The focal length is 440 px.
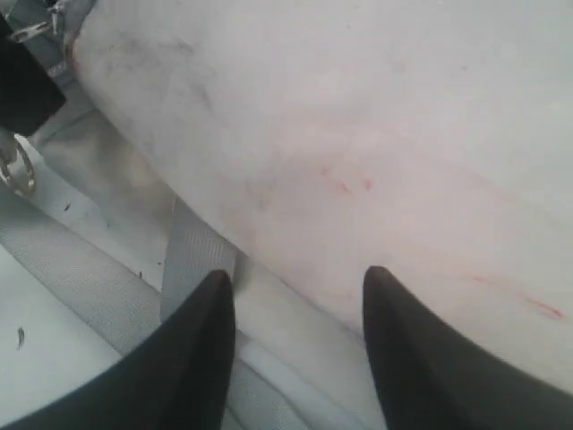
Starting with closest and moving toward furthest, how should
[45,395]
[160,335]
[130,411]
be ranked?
[130,411]
[160,335]
[45,395]

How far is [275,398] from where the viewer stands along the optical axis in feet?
0.799

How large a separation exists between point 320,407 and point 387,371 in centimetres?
15.9

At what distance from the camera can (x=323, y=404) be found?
23.6cm

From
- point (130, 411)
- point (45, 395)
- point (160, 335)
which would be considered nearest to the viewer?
point (130, 411)

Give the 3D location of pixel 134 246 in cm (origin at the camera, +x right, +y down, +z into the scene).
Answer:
(-9.5, 3.2, 27.8)

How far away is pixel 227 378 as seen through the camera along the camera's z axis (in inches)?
4.32

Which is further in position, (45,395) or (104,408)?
(45,395)

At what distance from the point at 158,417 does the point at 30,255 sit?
265mm

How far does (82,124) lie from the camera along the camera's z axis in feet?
0.857

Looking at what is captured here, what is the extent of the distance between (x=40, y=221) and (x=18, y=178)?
40 mm

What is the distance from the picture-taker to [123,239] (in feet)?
0.923

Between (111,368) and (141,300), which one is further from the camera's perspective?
(141,300)

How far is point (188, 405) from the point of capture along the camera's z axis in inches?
3.01

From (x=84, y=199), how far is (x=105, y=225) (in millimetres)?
26

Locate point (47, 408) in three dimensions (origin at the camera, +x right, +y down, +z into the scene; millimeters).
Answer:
(-34, 31, 64)

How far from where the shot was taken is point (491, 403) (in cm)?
6.0

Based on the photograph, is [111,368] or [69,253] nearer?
[111,368]

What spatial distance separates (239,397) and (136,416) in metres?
0.204

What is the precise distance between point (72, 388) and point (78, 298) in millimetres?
51

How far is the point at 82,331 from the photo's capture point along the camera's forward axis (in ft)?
0.883

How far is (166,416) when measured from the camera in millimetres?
63

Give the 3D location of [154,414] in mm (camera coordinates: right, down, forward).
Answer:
(-18, 30, 61)
